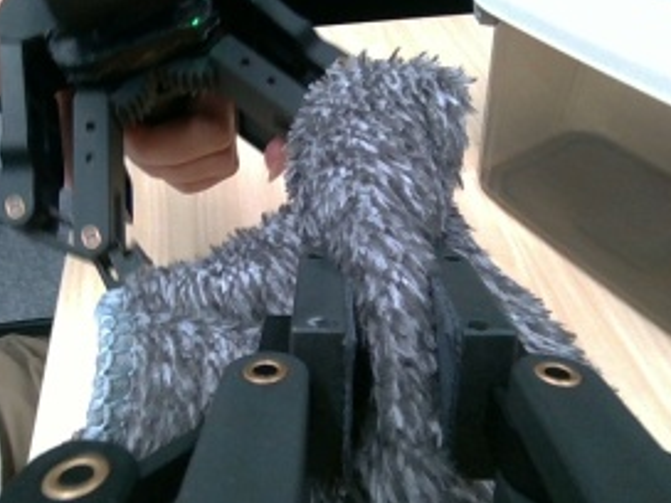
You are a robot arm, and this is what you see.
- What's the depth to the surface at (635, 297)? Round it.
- 12 in
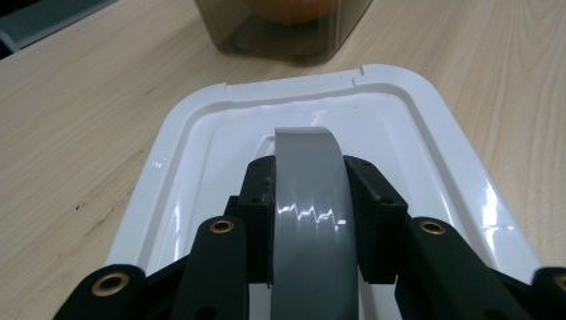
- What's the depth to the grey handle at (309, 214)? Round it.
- 3 in
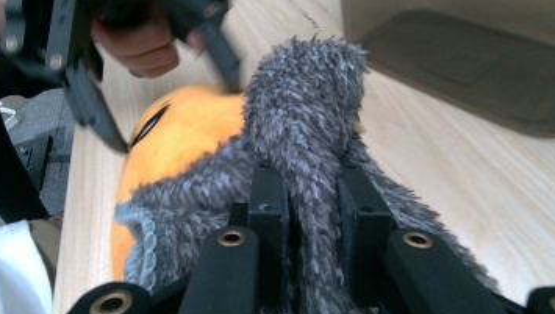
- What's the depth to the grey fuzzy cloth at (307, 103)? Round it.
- 4 in
